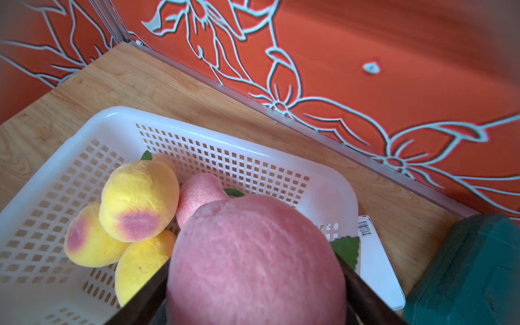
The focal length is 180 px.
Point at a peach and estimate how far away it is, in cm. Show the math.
Location: (93, 248)
Edges: (74, 218), (108, 264)
Size in pixels = √((108 - 74)² + (264 - 218)²) = 57 px
Actual size ≈ 6.5 cm
Distance from the camera = focal length · actual size / size in pixels = 180 · 6.5 / 57 = 20.5 cm
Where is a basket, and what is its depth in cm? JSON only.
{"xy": [53, 291], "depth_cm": 22.8}
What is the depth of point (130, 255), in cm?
20.2
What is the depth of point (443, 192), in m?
0.31
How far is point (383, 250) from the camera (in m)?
0.24
